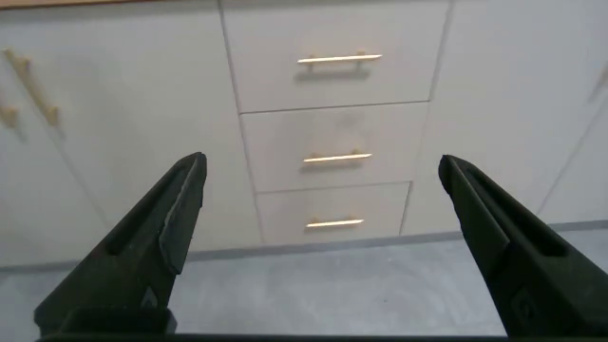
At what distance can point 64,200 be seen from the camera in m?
0.78

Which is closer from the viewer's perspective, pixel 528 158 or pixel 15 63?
pixel 15 63

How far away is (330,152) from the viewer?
2.423 feet

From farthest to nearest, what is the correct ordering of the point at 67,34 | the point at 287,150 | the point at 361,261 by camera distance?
1. the point at 361,261
2. the point at 287,150
3. the point at 67,34

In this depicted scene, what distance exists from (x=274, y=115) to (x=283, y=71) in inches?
3.86

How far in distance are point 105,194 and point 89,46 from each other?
1.224 feet

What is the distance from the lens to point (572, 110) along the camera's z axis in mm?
716

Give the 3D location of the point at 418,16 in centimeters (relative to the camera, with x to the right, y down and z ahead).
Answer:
(21.9, -29.0, 56.9)

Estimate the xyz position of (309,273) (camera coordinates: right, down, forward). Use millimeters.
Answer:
(28, 321, 993)

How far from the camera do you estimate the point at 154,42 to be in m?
0.56

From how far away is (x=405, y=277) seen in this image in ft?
3.19

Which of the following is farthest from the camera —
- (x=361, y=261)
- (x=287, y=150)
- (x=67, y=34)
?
(x=361, y=261)

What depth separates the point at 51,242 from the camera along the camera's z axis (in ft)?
2.84

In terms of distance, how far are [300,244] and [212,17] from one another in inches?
28.53

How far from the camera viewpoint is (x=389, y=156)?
0.76 m

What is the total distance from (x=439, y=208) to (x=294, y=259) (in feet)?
1.58

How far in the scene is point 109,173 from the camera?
2.414 ft

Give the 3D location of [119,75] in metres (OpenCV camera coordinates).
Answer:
(-0.348, -0.188, 0.594)

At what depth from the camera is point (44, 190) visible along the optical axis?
0.75 m

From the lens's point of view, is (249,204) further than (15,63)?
Yes

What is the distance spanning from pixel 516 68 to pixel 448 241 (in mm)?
629

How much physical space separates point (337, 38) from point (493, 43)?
12.50 inches

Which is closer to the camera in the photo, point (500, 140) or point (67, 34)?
point (67, 34)
